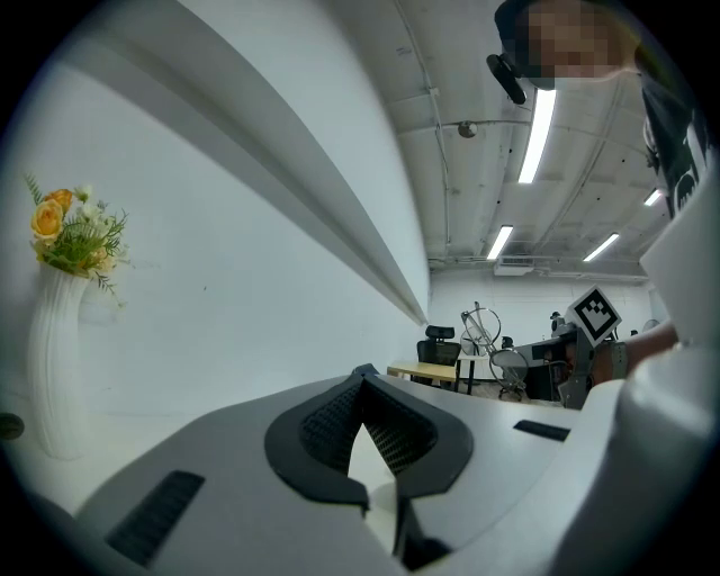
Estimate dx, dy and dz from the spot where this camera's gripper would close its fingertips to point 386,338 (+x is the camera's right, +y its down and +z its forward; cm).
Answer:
(22.4, 39.7, 136.9)

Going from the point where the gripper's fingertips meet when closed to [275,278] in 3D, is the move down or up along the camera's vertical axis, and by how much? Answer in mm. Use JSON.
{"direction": "up", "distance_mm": 82}

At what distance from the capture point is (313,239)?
2.086 feet

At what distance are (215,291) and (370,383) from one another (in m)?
0.41

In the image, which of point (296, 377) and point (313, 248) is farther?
point (313, 248)

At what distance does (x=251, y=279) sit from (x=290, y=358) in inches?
11.38

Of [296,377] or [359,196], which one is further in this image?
[359,196]

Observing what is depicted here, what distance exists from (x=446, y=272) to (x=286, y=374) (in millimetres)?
4976

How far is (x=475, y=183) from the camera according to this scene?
217.7cm

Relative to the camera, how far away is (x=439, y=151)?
5.554ft

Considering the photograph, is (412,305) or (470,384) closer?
(412,305)

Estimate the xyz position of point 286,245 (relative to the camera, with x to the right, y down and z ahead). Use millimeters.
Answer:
(-241, -137, 518)

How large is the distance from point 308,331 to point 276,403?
576 millimetres

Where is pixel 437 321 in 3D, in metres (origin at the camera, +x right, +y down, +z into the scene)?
(2.064, 0.900, 4.314)

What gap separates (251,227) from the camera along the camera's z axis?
15.87 inches

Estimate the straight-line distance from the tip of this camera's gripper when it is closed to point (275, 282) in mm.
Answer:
461

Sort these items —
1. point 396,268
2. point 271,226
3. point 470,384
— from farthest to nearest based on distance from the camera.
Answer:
point 470,384, point 396,268, point 271,226

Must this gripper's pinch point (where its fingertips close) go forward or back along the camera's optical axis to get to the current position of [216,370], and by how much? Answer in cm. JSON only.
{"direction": "forward", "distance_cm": 19.6}

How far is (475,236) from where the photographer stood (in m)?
3.37

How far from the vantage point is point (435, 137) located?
60.62 inches

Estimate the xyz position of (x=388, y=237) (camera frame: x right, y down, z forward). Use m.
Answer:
(0.166, -0.296, 0.971)

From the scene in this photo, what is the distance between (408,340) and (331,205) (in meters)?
2.34

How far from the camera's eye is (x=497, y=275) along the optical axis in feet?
13.00

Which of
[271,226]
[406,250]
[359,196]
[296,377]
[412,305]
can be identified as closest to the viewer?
[271,226]

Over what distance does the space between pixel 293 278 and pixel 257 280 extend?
135 millimetres

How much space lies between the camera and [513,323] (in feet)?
11.58

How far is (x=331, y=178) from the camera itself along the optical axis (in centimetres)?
52.2
